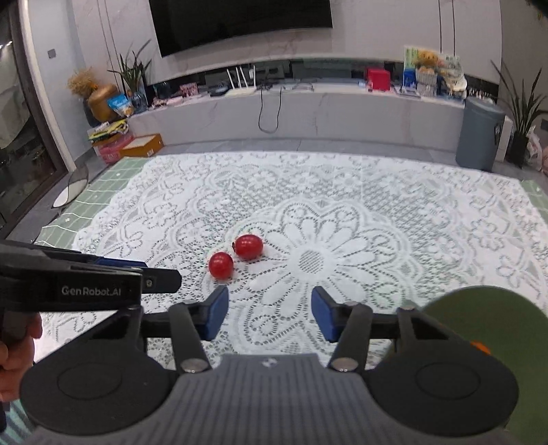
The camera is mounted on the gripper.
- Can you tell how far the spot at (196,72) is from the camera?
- 161.9 cm.
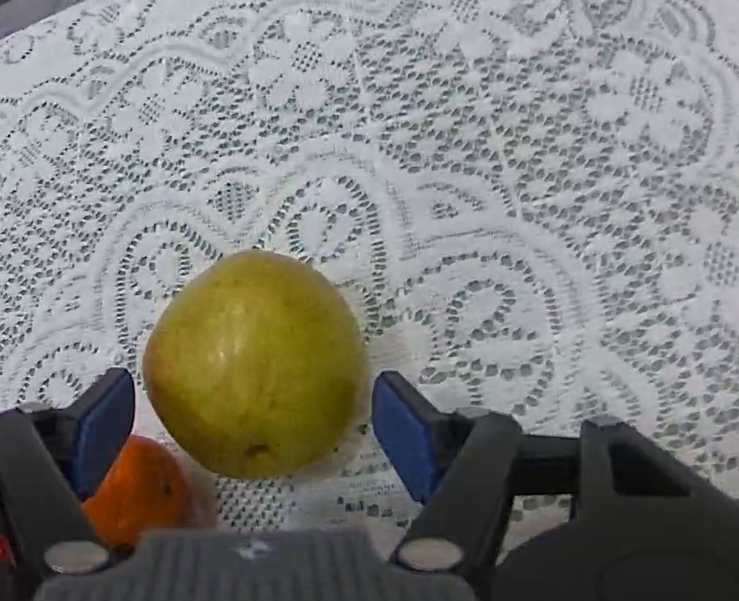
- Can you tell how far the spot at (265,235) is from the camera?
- 23.1 cm.
